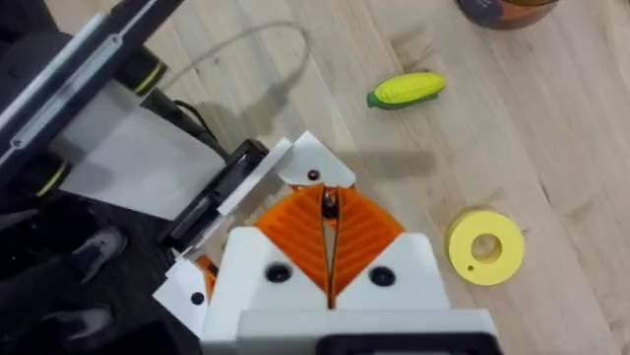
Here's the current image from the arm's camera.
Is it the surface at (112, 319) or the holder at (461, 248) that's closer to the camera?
The holder at (461, 248) is nearer.

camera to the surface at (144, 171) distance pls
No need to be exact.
21 centimeters, roughly.

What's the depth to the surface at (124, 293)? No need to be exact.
It's about 120 centimeters away.

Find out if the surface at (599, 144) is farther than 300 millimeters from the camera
yes

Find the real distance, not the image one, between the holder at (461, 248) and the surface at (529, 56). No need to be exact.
Straight line: 24 centimeters.

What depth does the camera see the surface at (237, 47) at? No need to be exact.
It's roughly 44 centimeters from the lens.

